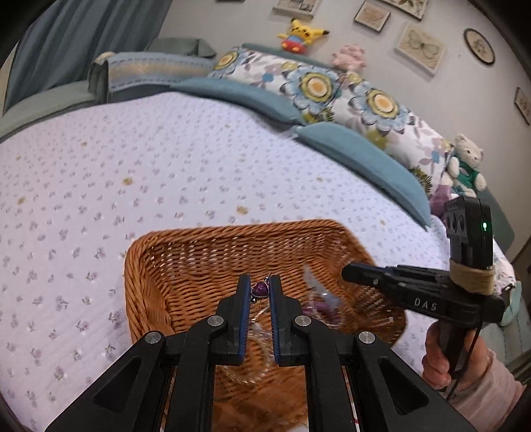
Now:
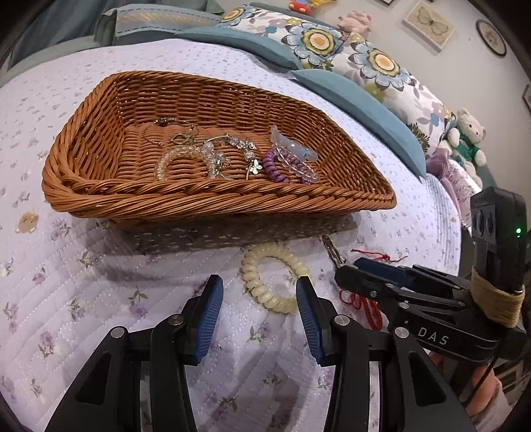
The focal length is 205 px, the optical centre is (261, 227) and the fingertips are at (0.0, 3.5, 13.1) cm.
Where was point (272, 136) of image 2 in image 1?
[306, 281]
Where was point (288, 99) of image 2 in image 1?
[313, 226]
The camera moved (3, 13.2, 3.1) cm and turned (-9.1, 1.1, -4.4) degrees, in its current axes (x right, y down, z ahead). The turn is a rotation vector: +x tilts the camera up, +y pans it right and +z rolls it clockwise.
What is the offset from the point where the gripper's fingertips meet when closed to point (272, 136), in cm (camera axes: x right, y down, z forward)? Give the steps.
Same point in image 1: (306, 281)
Lens distortion: too large to triangulate
Depth by eye ≈ 22.3 cm
Right of the camera ≈ 1.3 cm
Down from the camera ≈ -10.6 cm
Offset = (right, down, depth) − fingertips = (1.3, -10.6, 22.3) − (0.0, 3.5, 13.1) = (1.3, -14.1, 9.2) cm
Between the fingers? no
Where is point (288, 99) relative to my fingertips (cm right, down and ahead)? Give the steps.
Same point in image 1: (313, 226)
Lens distortion: too large to triangulate
Depth by eye ≈ 23.5 cm
Right of the camera ≈ 3.6 cm
Down from the camera ≈ -17.0 cm
Offset = (right, down, depth) − fingertips = (3.6, -17.0, 23.5) − (0.0, 3.5, 13.1) = (3.6, -20.5, 10.4) cm
Between the fingers? no
